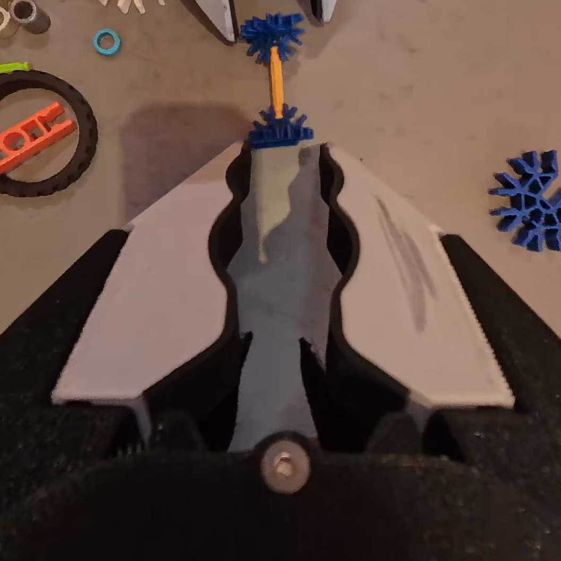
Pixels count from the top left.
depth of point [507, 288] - 8 cm.
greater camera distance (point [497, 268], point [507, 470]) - Point [497, 268].
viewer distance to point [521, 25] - 15 cm.
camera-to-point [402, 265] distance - 9 cm.
